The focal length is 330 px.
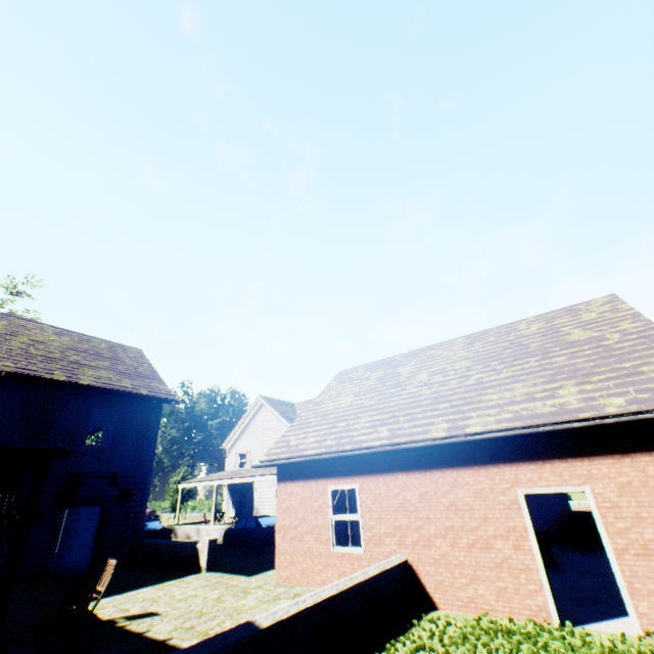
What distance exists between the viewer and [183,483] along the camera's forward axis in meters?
29.3

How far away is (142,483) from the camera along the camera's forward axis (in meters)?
15.0

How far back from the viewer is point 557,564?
9.98 meters

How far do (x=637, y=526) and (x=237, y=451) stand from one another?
1300 inches

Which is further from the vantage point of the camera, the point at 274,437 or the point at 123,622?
the point at 274,437

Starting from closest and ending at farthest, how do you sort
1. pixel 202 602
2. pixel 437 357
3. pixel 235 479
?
pixel 202 602
pixel 437 357
pixel 235 479

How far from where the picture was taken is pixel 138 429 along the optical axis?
15.5 metres

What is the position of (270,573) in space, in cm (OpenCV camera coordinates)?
(-211, 920, 1219)

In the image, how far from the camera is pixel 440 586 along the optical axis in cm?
712

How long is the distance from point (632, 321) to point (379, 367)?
8567 millimetres

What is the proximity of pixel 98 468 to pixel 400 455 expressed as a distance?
1298cm

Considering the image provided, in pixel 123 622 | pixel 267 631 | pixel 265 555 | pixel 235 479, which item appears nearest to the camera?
pixel 267 631

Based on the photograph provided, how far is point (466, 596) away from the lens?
22.3 ft

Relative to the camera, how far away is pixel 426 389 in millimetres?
10555

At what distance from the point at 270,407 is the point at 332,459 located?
2391 cm

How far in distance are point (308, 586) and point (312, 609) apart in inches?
185

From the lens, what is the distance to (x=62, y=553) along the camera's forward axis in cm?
1209

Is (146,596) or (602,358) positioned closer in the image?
(602,358)

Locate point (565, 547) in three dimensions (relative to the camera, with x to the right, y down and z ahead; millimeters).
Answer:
(8899, 8213, 12195)

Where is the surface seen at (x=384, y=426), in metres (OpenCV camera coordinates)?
(1.68, 2.90, 9.51)

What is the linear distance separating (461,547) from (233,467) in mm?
30550

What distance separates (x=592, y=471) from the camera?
247 inches

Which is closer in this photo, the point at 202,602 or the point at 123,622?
the point at 123,622
